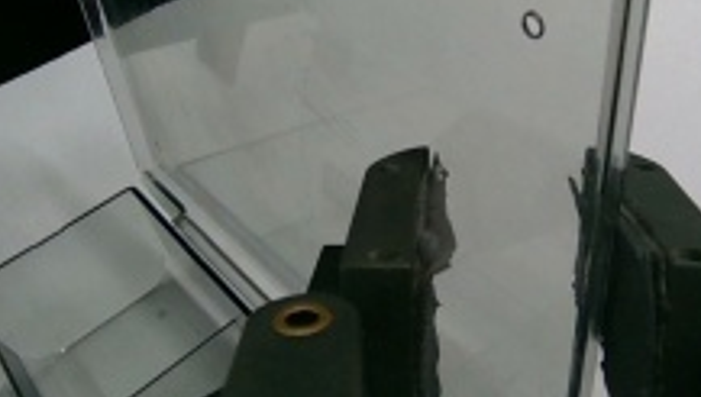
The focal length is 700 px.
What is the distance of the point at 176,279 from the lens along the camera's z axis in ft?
0.894

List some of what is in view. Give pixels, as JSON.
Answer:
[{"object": "upright lid", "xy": [415, 72]}]

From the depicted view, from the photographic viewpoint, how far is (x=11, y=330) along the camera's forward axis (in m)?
0.246

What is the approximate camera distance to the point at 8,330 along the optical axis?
245 mm

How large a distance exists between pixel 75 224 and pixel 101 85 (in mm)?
179

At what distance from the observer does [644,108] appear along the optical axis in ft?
0.917

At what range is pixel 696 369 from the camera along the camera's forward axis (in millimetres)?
72

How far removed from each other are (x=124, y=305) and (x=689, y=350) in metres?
0.230

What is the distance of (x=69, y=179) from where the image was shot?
0.340 m

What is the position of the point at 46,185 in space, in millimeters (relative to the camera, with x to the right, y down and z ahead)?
(-136, -7, 340)

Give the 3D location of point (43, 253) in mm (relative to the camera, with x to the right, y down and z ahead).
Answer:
(-96, 17, 238)

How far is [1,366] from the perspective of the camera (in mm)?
250

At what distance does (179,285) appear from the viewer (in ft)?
0.887
